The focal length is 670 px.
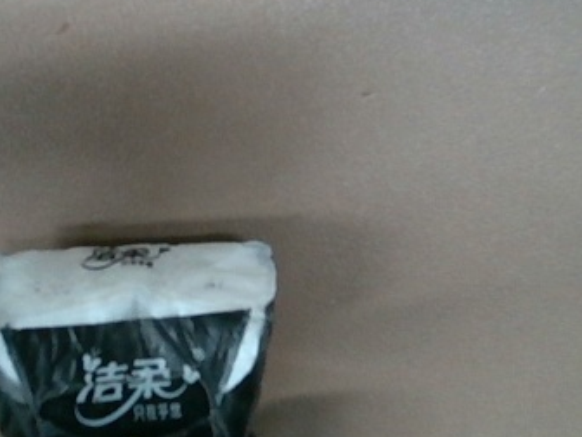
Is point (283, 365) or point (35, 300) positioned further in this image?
point (283, 365)

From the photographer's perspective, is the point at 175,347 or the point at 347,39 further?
the point at 347,39

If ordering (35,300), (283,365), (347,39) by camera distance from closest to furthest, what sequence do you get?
(35,300)
(347,39)
(283,365)

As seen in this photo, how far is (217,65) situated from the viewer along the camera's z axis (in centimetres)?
12.4

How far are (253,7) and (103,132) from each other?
0.037 meters

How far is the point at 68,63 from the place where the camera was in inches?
4.73

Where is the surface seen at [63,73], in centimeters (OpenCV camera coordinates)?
(-4.3, -2.7, 12.1)

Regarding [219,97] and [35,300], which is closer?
[35,300]

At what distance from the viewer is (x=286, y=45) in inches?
4.90

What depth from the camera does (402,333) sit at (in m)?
0.148

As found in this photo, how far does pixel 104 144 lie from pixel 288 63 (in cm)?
3.8

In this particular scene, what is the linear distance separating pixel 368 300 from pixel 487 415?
0.130ft

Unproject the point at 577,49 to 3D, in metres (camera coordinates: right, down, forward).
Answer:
(0.053, -0.032, 0.131)

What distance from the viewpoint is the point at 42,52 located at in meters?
0.119

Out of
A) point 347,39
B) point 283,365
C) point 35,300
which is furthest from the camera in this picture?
point 283,365

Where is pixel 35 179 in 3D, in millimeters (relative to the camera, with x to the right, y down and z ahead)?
(-50, -8, 127)

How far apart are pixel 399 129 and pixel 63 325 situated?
0.238 feet

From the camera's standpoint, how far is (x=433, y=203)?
0.139 metres

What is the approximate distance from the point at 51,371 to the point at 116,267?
0.062 feet

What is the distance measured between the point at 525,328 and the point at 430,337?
0.020 metres

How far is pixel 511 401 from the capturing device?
0.514 ft

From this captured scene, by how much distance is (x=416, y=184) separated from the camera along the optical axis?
137 millimetres

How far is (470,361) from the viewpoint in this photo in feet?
0.499
